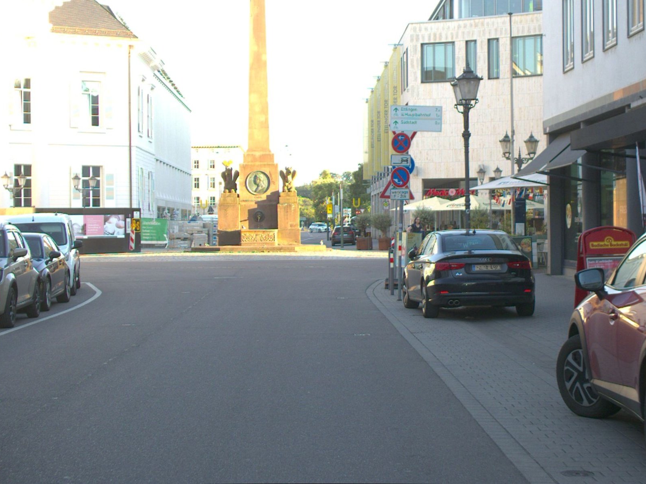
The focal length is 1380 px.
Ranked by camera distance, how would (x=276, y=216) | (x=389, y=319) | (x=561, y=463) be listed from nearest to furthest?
(x=561, y=463) → (x=389, y=319) → (x=276, y=216)

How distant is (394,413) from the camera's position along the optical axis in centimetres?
1113

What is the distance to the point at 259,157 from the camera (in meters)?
61.4

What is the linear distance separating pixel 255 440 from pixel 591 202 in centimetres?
2891

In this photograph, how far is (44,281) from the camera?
882 inches

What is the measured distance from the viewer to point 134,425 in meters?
10.4

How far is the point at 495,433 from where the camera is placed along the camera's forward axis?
10141mm

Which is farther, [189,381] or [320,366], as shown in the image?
[320,366]

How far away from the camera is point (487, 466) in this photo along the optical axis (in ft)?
28.9

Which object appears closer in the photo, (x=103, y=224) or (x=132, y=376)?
(x=132, y=376)

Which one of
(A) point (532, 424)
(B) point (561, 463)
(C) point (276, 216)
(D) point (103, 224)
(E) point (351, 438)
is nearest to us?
(B) point (561, 463)

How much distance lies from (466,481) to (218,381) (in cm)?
522

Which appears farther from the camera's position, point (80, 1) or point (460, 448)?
point (80, 1)

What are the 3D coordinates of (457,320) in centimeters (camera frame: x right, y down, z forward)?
(210, 122, 2168)

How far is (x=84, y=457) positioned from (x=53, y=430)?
113 cm

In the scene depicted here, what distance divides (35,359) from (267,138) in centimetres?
4671

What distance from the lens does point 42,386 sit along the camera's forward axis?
1235 cm

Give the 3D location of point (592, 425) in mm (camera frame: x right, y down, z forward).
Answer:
(2040, 1384, 10514)

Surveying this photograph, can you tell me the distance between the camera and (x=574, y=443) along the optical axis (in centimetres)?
970

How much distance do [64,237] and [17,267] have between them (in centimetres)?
682

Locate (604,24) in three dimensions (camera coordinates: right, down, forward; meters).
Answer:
(6.53, -5.01, 32.16)

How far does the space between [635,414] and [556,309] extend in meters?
14.3

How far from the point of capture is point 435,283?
22.3m
